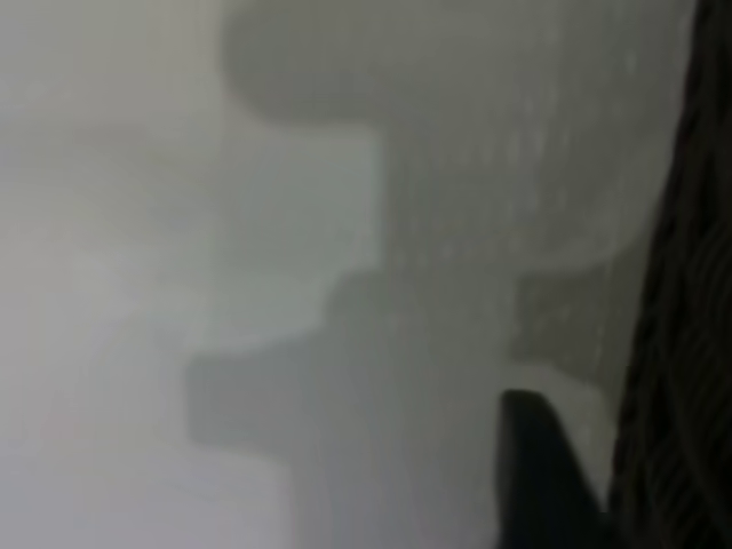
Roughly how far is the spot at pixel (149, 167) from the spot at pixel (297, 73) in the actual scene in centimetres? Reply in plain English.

Measured point to point, the spot at pixel (149, 167) and the spot at pixel (297, 73) are 4.2 cm apart.

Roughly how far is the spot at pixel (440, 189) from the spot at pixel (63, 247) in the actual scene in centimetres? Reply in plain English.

Measured point to point, the spot at pixel (440, 189) and the spot at pixel (63, 247) are 9.2 cm apart.

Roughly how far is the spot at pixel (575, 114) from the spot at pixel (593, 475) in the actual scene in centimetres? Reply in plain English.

Measured point to point, the spot at pixel (575, 114) and the spot at pixel (593, 475) are 9.1 cm apart.

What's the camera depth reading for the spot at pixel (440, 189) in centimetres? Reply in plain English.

From the viewpoint of this photo, the spot at pixel (440, 189) is 16.7 cm away.

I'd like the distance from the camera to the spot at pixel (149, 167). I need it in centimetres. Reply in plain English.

The depth of the spot at pixel (149, 167) is 16.7 cm.

